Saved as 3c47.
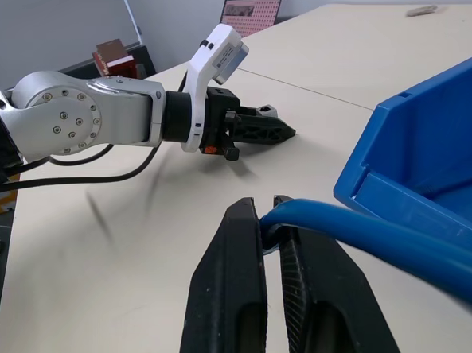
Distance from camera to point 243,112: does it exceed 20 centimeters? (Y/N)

Y.

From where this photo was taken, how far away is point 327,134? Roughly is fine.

33 centimeters.

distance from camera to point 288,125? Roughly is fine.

36 centimeters.

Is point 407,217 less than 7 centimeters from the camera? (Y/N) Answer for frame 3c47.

N.

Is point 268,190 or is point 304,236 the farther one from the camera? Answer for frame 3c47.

Point 268,190.

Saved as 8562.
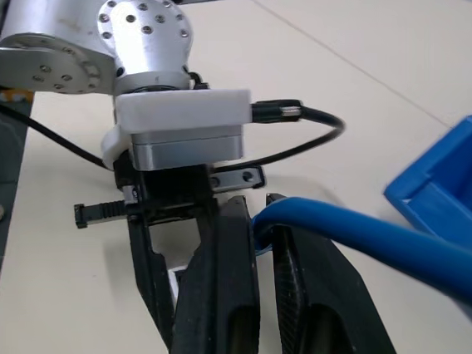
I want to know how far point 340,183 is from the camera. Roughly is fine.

27 centimeters.

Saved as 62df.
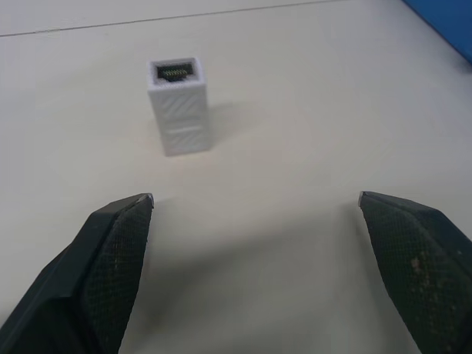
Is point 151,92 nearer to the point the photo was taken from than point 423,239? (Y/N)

N.

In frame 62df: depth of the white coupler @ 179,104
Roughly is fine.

10 centimeters.

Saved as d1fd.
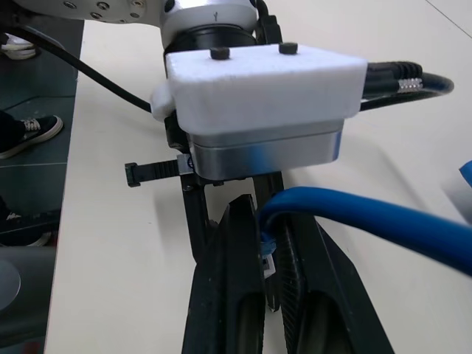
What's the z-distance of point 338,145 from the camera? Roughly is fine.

8 centimeters.

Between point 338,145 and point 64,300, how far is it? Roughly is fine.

17 centimeters.

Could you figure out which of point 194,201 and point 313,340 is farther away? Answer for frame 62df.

Point 194,201.

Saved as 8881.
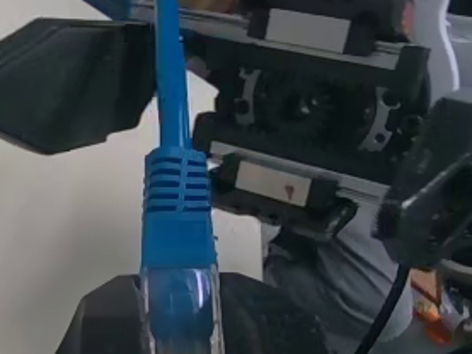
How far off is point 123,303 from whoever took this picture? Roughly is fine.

9 centimeters.

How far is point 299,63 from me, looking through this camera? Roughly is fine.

17 centimeters.

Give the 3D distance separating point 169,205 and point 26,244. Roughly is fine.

21 centimeters.

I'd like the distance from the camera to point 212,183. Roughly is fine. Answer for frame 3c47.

30 centimeters.

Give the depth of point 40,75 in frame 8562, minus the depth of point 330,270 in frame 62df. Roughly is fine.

10 centimeters.

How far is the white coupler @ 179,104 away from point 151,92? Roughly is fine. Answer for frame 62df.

1 centimeter.

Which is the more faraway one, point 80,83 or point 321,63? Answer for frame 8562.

Point 321,63.

